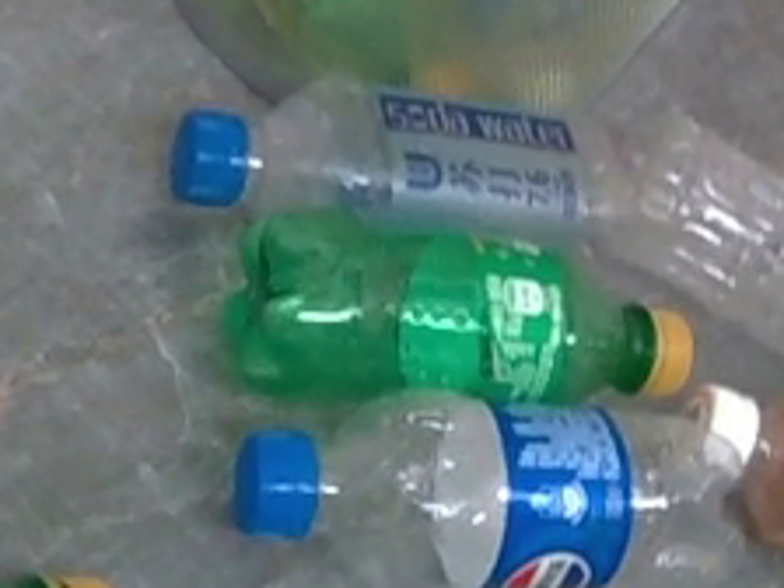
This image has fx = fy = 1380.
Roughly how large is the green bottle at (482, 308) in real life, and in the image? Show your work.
Actual size: about 15.6 cm
Edges: (229, 304), (673, 312)
Apparent size = sqrt((673 - 229)^2 + (312 - 304)^2) = 444 px
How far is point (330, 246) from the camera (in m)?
0.43
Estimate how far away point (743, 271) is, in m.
0.52
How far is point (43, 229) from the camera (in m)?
0.46
